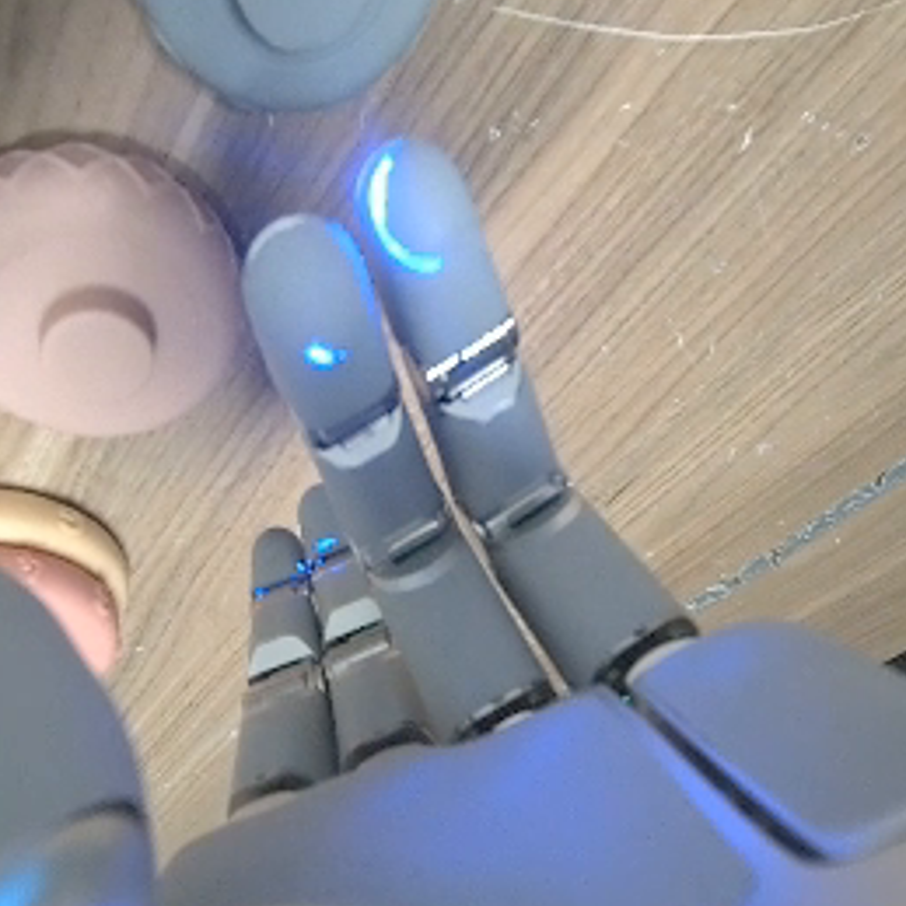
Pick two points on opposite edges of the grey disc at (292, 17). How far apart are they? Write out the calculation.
True size ≈ 5.3 cm
Edges: (148, 17), (428, 17)
Size in the image = 428 − 148 = 280 px
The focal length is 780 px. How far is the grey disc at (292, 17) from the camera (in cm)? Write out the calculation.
Distance from the camera = focal length × true size / size in the image = 780 × 5.3 / 280 = 14.8 cm
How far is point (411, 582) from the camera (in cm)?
11.2
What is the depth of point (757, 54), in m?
0.190
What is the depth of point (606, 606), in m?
0.098
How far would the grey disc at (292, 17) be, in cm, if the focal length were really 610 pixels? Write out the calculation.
Distance from the camera = focal length × true size / size in the image = 610 × 5.3 / 280 = 11.5 cm
